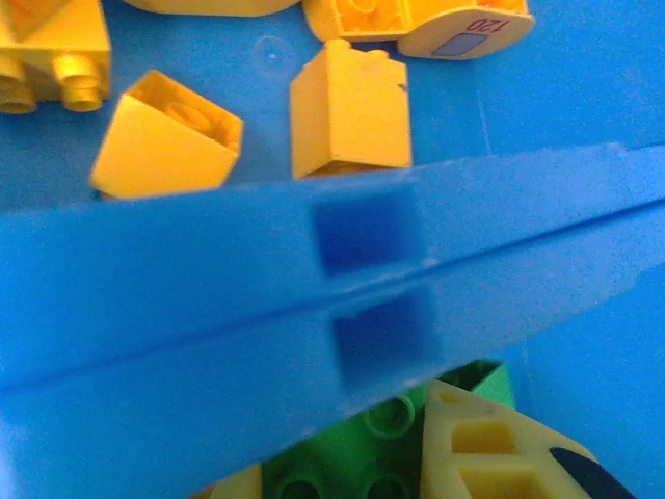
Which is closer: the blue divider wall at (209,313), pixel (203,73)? Going with the blue divider wall at (209,313).
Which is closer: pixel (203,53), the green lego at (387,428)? Going with the green lego at (387,428).
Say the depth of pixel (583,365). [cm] Estimated at 18.5 centimeters.
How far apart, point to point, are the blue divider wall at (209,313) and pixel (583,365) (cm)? About 20.6 centimeters.
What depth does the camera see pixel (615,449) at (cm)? Around 18.0 centimeters.
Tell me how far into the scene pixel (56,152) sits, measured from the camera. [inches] Its depth is about 4.7 inches.
